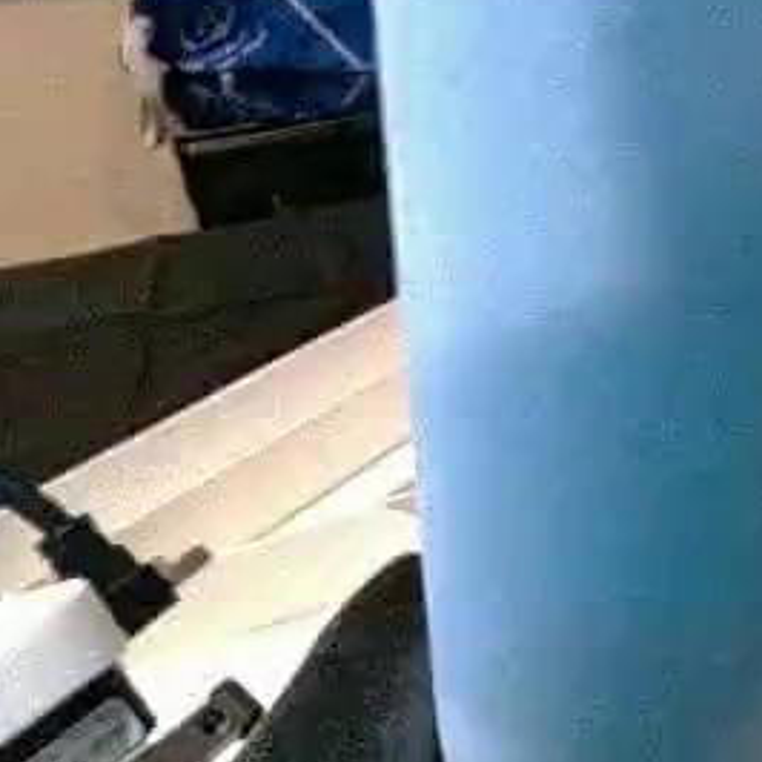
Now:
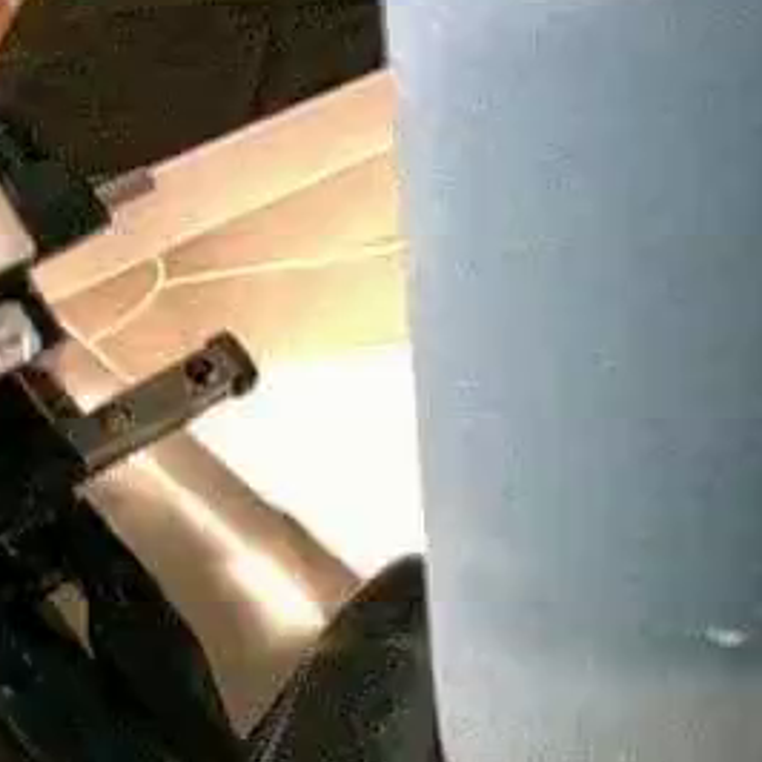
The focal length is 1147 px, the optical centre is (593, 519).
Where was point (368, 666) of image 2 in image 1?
on the gripper
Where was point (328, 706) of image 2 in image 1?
on the gripper
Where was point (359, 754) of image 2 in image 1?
on the gripper
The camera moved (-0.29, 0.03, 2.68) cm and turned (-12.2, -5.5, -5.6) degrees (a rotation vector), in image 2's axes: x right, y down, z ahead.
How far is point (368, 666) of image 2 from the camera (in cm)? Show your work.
Match in image 1: it moves with the camera, so can't triangulate
Depth by eye ~ 7.6 cm
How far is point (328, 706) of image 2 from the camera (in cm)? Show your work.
Match in image 1: it moves with the camera, so can't triangulate
Depth by eye ~ 7.2 cm
